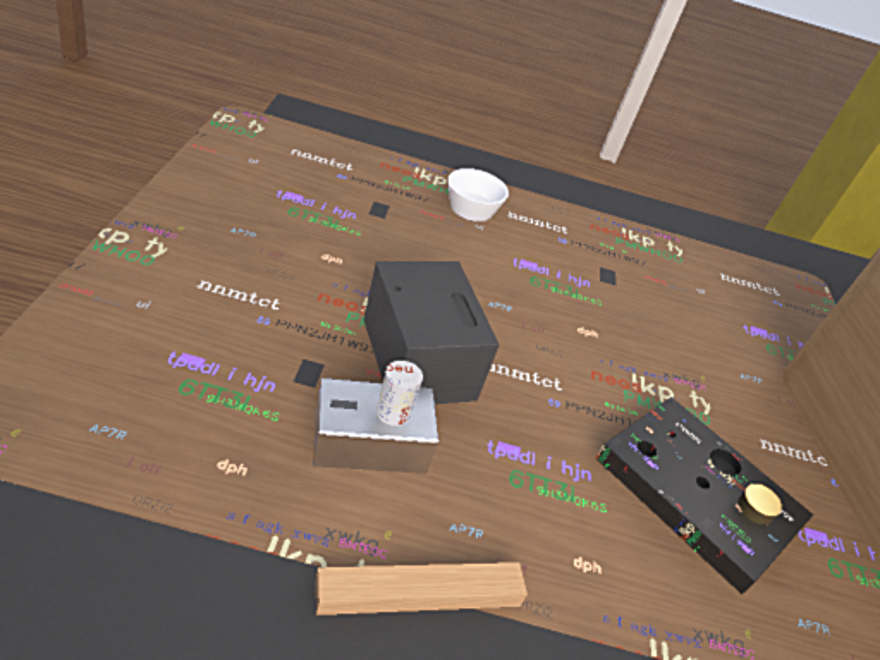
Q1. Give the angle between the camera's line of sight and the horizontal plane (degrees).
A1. 41

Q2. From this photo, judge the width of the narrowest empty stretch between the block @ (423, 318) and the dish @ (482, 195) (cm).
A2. 13.3

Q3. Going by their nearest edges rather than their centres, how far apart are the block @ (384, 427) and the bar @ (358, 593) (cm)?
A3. 6.6

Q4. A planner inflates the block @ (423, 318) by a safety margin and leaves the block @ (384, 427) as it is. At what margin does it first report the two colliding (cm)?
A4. 0.8

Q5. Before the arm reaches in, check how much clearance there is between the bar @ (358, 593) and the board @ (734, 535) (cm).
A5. 10.7

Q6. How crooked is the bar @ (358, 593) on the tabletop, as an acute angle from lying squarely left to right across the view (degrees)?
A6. 9

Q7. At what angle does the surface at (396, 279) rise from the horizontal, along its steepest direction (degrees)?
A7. 1

